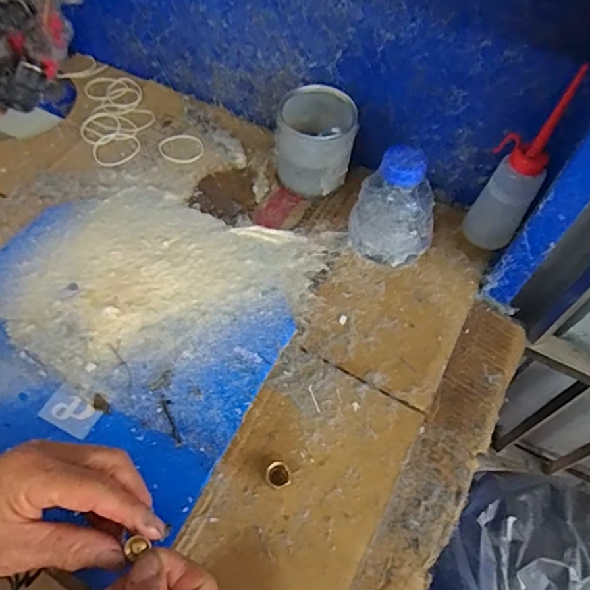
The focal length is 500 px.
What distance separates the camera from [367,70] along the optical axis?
50.3 centimetres

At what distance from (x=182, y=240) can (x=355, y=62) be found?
0.819 feet

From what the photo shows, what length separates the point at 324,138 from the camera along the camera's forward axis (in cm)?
48.8

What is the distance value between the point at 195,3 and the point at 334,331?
379mm

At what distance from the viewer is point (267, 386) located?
0.434 metres

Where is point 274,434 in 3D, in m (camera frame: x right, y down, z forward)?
(-0.017, 0.117, 0.416)

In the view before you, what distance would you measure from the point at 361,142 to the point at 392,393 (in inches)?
11.12

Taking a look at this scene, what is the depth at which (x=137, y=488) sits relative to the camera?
30.6cm

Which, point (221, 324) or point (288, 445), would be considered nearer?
point (288, 445)

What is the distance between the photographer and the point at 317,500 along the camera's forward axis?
390 millimetres

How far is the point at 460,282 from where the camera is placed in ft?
1.664

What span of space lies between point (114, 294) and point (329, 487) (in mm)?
261

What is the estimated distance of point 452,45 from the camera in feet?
1.462

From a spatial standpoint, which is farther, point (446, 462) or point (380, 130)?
point (380, 130)

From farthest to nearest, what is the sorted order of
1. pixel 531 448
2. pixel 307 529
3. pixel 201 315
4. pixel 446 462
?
1. pixel 531 448
2. pixel 201 315
3. pixel 446 462
4. pixel 307 529

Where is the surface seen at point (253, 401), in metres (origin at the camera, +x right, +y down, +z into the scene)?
(-0.035, 0.091, 0.426)

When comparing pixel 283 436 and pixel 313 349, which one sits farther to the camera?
pixel 313 349

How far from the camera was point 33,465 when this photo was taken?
10.82 inches

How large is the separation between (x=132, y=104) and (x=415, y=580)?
0.598 m

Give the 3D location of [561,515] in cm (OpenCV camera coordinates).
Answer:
(30.6, 25.4, 57.4)

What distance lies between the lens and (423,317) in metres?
0.486

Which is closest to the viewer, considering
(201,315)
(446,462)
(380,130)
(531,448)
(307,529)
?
(307,529)

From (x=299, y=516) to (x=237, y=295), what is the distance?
202 mm
